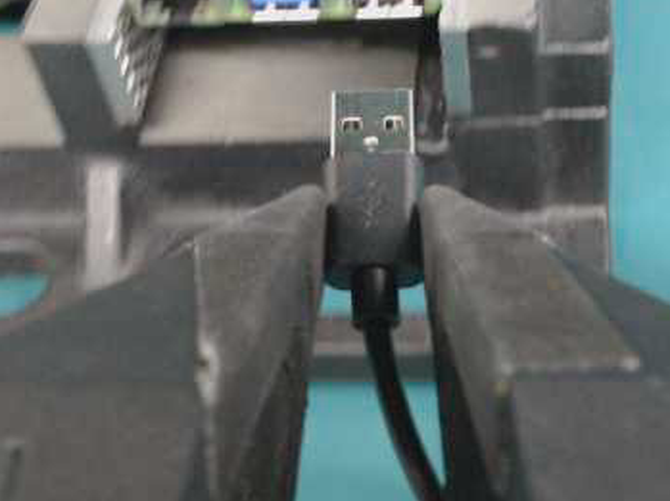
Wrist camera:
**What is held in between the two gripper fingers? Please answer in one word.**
Plug

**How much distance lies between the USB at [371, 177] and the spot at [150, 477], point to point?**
94 mm

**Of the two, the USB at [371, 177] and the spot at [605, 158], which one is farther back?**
the spot at [605, 158]

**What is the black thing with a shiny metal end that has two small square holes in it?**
It is a USB plug on a black cable.

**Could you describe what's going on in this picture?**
Two dark gripper fingers are holding a black USB plug by its sides, with its cable trailing down towards the camera. Beyond it is a dark grey fixture holding part of a green circuit board, with blue and white parts visible at the top edge. The surface underneath is teal.

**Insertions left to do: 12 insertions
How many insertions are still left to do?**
There are 12 insertions left to do.

